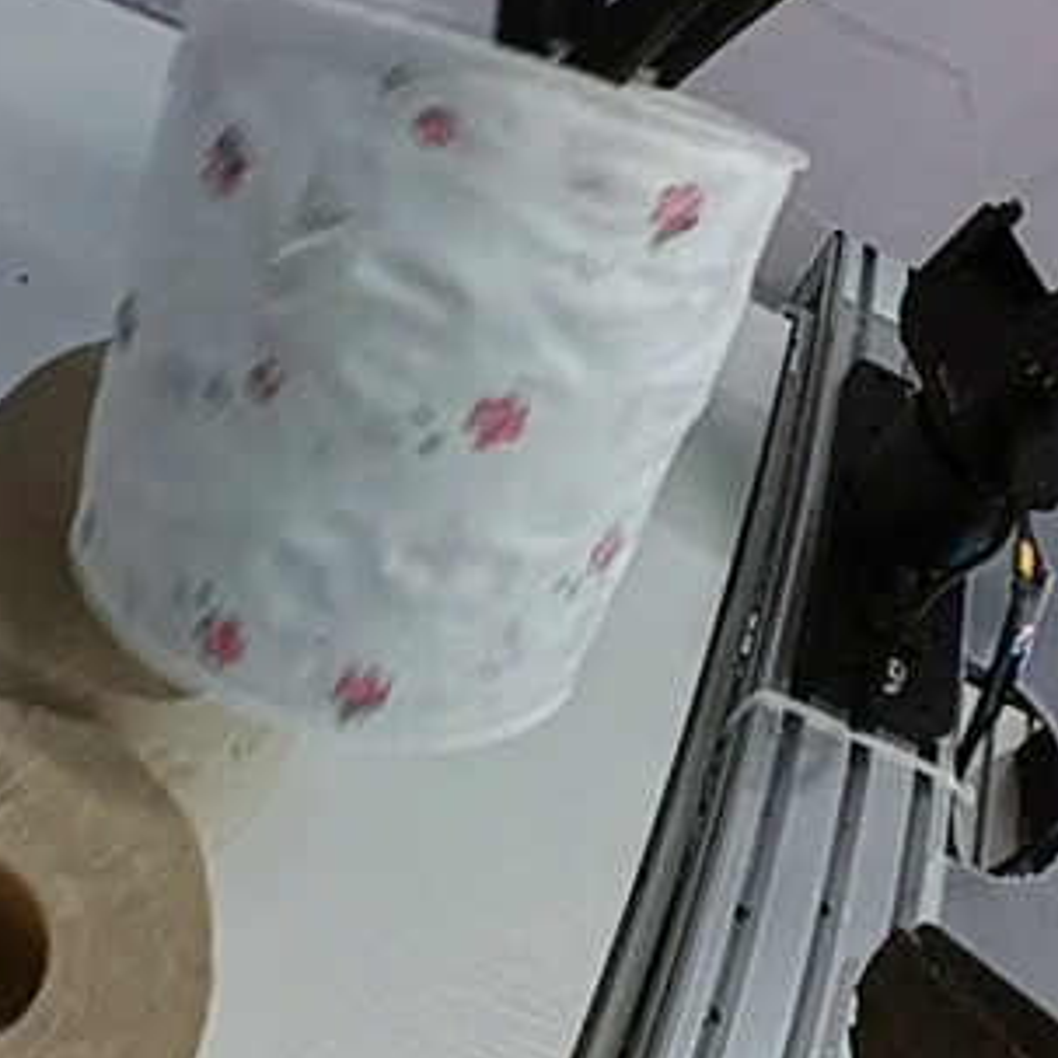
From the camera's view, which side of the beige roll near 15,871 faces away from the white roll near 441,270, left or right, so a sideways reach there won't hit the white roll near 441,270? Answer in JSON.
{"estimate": "left"}
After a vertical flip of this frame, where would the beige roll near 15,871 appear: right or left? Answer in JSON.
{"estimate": "left"}
